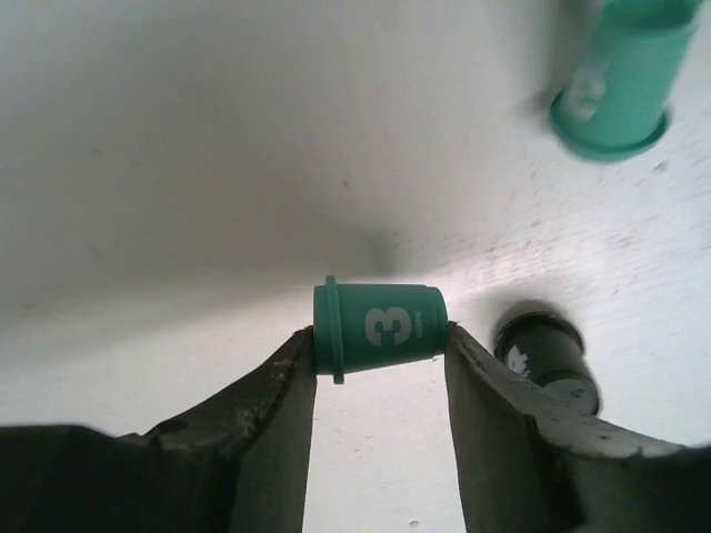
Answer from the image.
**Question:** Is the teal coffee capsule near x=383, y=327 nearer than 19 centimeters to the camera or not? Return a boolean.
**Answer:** True

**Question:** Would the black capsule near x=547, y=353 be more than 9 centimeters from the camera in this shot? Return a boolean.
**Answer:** True

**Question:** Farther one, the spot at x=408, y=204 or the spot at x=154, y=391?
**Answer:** The spot at x=154, y=391 is deeper.

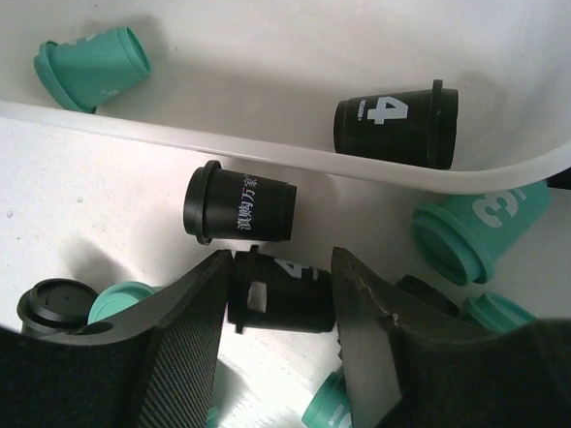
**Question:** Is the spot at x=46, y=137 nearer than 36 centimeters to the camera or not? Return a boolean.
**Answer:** True

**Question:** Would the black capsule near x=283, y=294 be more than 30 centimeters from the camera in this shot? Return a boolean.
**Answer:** False

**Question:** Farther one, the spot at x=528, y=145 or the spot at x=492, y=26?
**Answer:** The spot at x=492, y=26 is deeper.

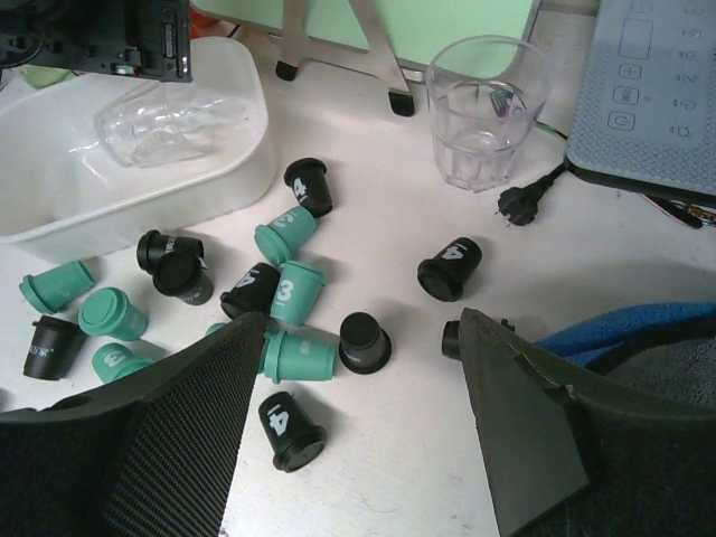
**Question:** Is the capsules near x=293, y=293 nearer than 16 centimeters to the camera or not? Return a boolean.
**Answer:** False

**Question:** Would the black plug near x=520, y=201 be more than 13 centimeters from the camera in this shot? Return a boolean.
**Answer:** True

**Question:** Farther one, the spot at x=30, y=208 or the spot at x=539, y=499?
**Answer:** The spot at x=30, y=208 is deeper.

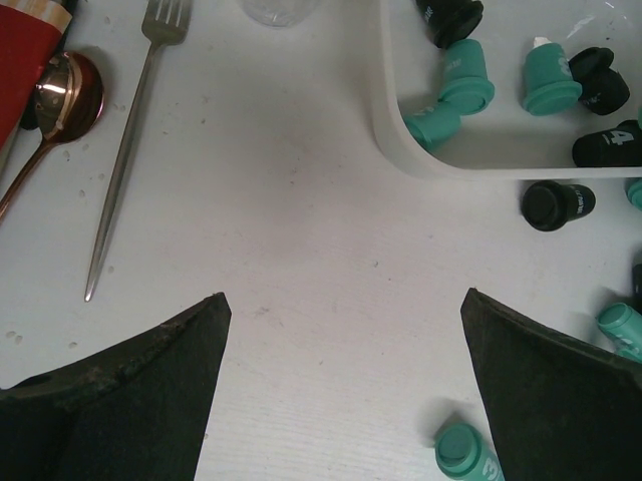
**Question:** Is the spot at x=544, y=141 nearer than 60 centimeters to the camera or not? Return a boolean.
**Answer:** True

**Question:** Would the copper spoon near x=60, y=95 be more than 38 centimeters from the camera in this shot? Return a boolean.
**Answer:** False

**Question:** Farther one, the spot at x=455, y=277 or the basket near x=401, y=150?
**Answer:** The spot at x=455, y=277 is deeper.

